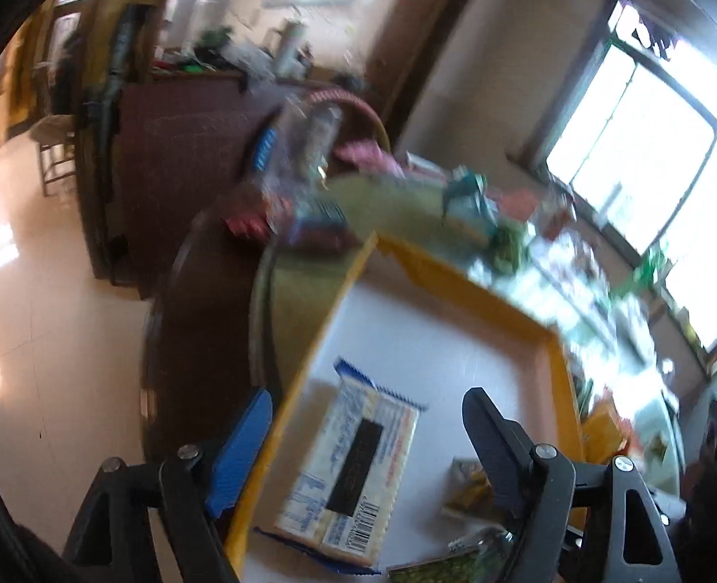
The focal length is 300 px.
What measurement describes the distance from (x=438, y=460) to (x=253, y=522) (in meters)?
0.126

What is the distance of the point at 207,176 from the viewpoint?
0.993 m

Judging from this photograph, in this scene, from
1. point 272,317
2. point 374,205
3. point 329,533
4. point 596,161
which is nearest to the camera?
point 329,533

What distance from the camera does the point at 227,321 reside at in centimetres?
24.1

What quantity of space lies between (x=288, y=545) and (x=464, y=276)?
25.6 centimetres

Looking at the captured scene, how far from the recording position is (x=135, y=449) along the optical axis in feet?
2.071

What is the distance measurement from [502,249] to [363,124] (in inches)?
50.38

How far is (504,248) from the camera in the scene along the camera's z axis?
0.451 m

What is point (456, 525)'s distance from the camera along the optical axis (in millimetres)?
138

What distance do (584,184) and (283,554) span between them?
1953 millimetres

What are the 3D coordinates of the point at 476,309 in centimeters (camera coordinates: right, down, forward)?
(11.9, 1.8, 28.5)

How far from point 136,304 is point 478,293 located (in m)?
1.224

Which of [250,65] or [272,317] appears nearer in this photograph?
[272,317]

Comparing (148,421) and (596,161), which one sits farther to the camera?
(596,161)

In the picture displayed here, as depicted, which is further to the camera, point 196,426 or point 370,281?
point 370,281

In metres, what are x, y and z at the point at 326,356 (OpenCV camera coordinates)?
(-0.022, 0.044, 0.200)

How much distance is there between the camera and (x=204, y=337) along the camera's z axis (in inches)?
8.73

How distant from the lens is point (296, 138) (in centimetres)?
35.5

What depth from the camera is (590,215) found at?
4.067 feet

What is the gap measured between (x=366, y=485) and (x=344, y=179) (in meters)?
0.434

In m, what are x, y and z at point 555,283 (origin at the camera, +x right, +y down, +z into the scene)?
(0.402, -0.023, 0.519)

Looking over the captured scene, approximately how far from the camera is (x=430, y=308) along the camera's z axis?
0.279m

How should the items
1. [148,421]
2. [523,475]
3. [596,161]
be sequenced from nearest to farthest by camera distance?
[523,475]
[148,421]
[596,161]
